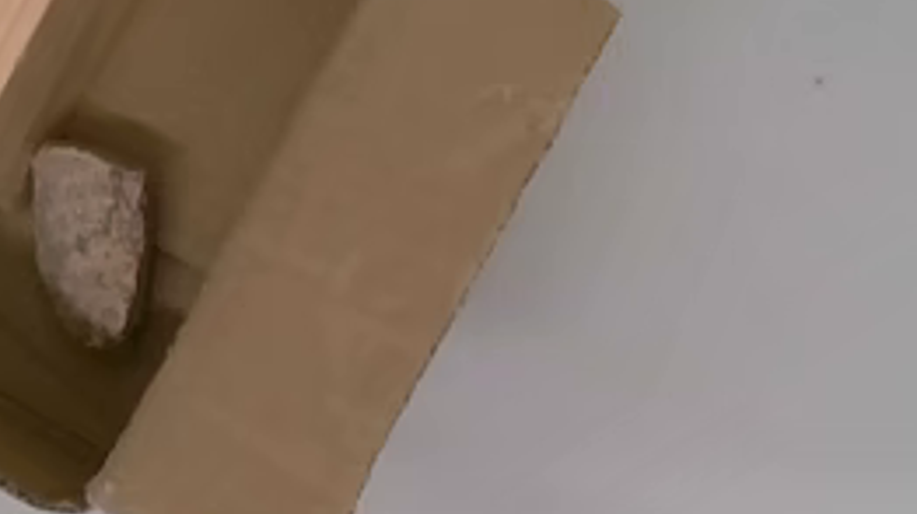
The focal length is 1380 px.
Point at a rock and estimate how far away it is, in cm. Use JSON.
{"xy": [89, 204], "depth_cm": 44.1}
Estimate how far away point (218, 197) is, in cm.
46.8
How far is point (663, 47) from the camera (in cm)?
46.8
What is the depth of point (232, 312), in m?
0.356
